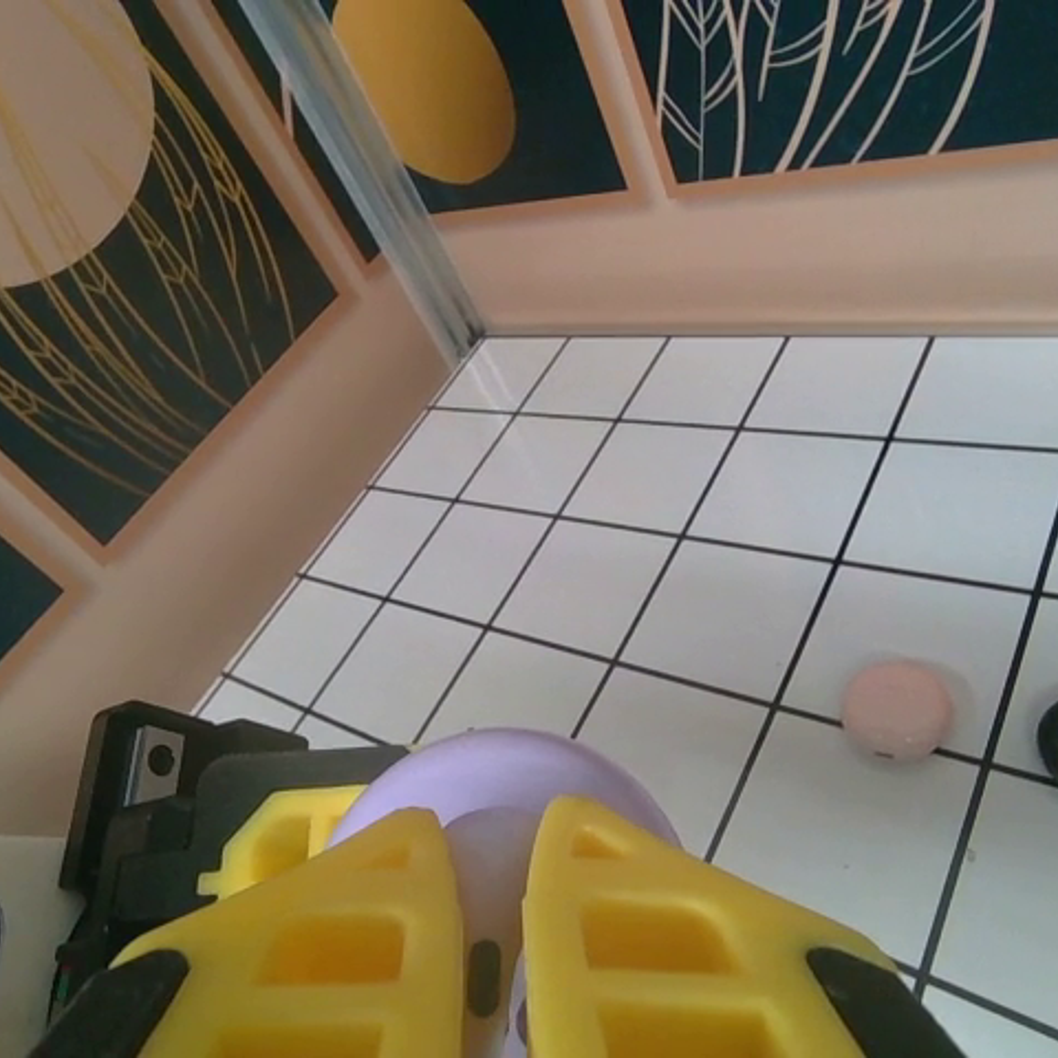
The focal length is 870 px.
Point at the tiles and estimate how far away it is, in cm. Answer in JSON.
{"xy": [805, 497], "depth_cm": 54.4}
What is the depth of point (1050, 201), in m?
0.52
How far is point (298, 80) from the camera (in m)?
0.72
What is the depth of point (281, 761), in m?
0.14
